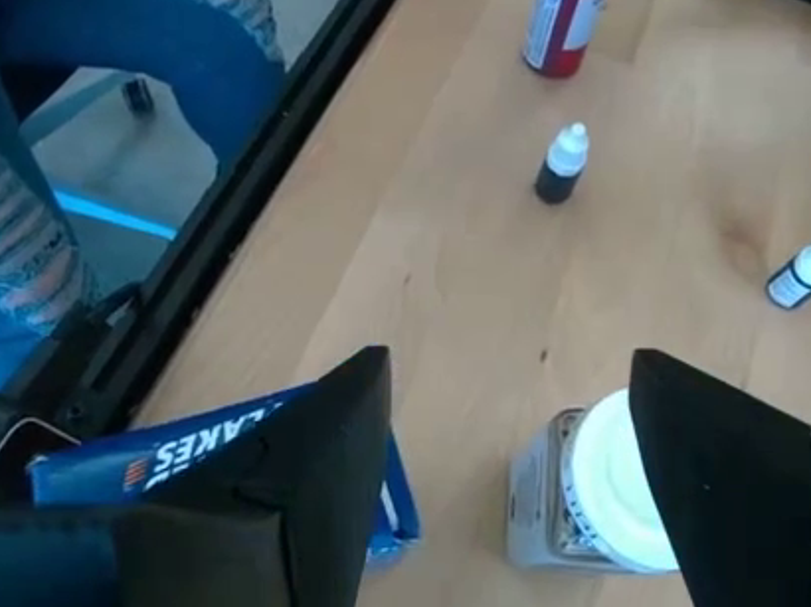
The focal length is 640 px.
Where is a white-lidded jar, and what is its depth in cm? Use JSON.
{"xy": [590, 497], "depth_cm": 15.6}
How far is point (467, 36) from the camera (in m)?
0.37
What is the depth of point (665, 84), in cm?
36.7
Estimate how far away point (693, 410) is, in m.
0.08
